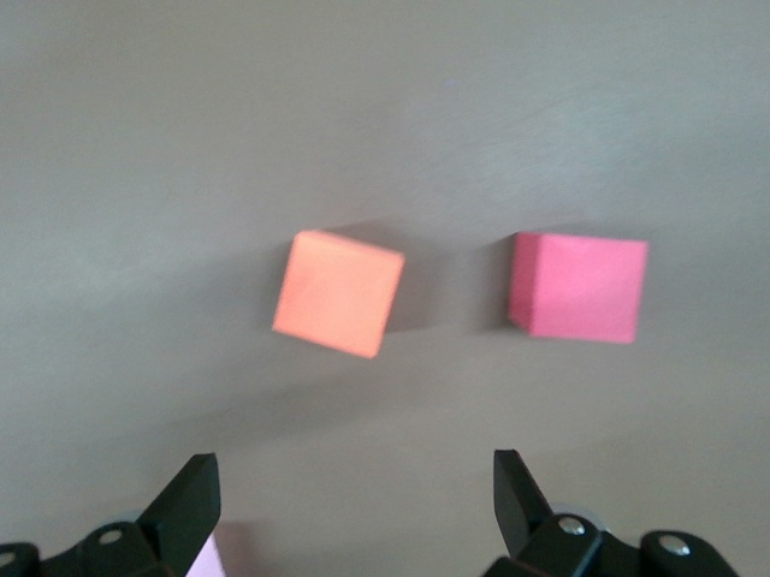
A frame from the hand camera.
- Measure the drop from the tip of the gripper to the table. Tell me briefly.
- The drop is 169 mm.
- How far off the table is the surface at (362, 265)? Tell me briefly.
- It's 59 mm up.
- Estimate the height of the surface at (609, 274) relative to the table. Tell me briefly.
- It's 58 mm up.
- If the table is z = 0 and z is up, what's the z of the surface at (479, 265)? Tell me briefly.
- It's 0 mm up.
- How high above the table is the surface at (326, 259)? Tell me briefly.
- It's 59 mm up.
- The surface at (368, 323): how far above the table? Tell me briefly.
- Its height is 58 mm.
